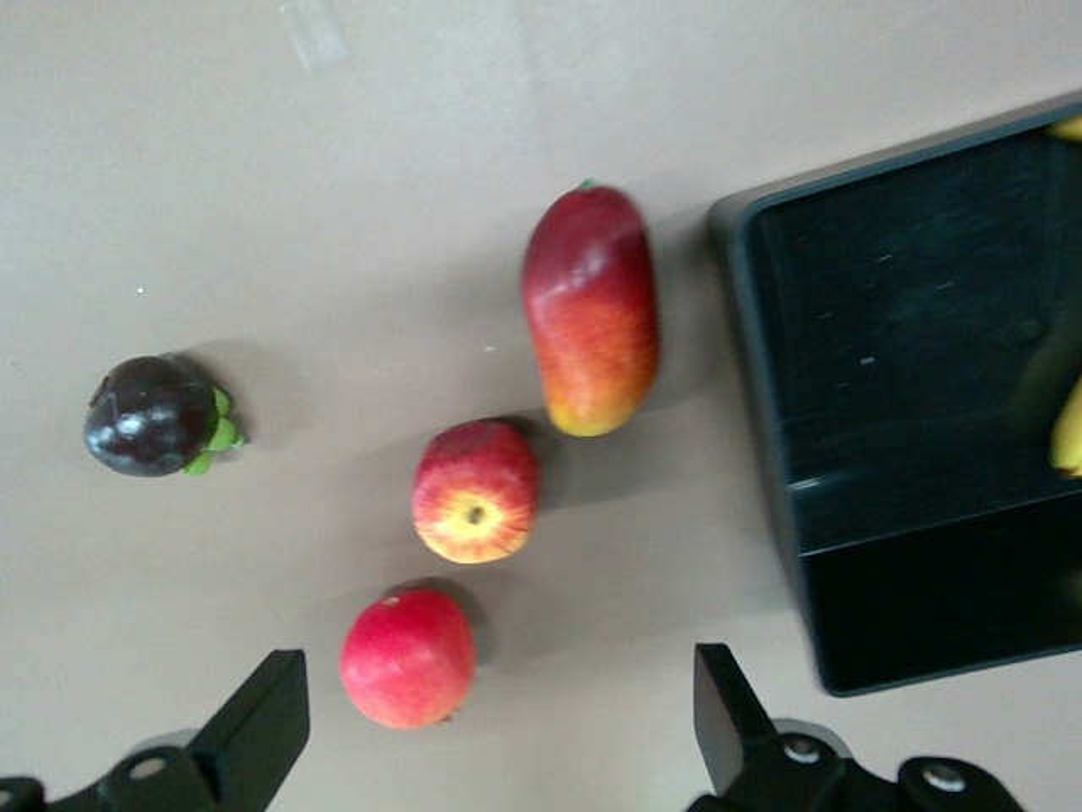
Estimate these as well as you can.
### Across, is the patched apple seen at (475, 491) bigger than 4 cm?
Yes

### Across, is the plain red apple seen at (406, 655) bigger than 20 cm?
No

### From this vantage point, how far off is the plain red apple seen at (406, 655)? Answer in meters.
Roughly 0.362 m

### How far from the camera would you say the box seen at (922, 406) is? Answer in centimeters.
Roughly 36.1 cm

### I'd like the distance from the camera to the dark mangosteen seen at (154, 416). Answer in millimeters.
Roughly 322 mm

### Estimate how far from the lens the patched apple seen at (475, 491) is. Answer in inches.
Roughly 12.6 in

